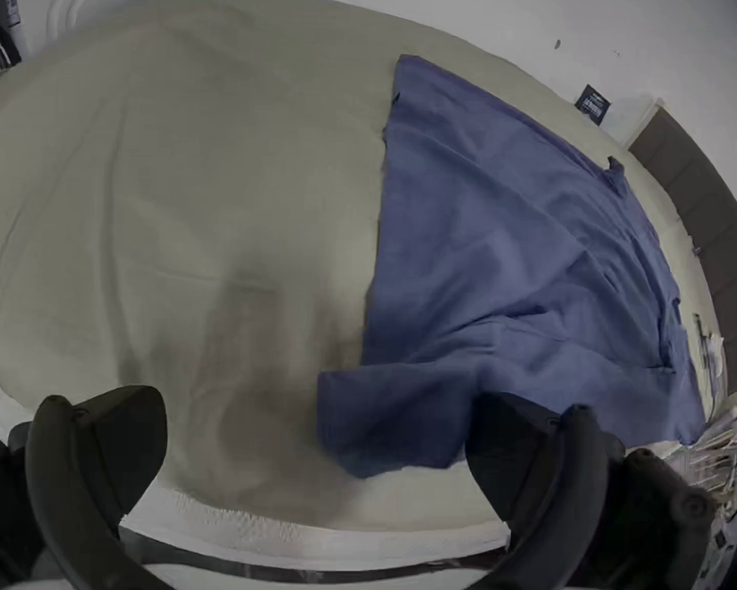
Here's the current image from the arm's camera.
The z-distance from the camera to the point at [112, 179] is 5.2 inches.
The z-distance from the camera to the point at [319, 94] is 9.0 inches.
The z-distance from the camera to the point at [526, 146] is 12.5 inches.
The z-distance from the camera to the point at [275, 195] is 6.5 inches.
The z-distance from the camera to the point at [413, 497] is 5.2 inches.
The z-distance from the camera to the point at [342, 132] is 8.3 inches.
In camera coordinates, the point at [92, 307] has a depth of 4.1 inches.
